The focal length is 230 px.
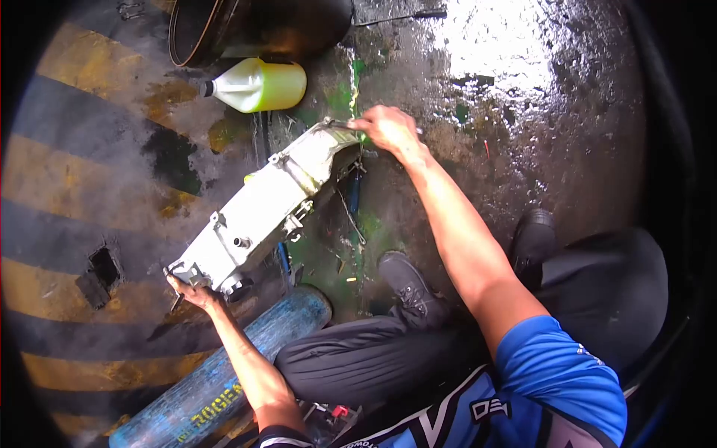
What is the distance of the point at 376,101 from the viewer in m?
0.487

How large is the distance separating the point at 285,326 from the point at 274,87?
2.502ft

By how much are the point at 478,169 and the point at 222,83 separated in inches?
24.02

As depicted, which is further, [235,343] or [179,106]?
[179,106]

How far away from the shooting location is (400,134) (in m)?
0.342

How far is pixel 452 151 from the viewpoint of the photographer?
0.452m

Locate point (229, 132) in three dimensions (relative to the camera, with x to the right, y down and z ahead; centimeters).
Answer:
(-38.7, -30.8, 61.7)

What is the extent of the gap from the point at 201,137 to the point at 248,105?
205mm

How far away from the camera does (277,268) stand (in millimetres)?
948

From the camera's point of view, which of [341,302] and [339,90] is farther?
[341,302]

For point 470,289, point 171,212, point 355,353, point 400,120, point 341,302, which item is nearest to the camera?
point 470,289

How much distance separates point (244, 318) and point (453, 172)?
0.941 m

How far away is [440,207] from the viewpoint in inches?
12.11

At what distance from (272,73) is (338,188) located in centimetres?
37.1

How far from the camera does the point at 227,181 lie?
26.13 inches

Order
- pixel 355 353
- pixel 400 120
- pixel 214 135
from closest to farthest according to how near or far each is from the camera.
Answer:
pixel 400 120 < pixel 355 353 < pixel 214 135

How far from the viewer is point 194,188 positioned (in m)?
0.562

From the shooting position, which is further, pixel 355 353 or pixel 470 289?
pixel 355 353

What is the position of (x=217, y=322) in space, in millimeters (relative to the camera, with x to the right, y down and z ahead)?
(-284, 200, 405)

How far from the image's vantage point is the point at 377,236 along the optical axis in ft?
2.177

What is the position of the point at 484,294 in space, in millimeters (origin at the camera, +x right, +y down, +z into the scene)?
(173, 85, 254)

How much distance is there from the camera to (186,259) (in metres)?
0.375

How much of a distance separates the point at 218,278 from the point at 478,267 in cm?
42.4
